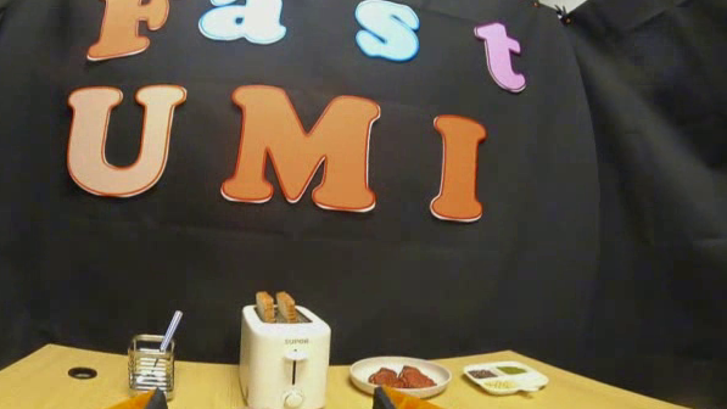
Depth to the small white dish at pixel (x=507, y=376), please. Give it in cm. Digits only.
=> 65.6
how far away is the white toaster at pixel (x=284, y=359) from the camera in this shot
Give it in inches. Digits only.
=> 19.2
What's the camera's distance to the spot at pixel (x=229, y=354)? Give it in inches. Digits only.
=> 29.1
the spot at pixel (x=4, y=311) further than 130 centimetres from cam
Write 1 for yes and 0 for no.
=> 0
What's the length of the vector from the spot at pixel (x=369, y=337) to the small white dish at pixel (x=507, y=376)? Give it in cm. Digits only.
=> 32.4
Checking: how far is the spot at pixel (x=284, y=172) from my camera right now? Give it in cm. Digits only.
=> 81.8
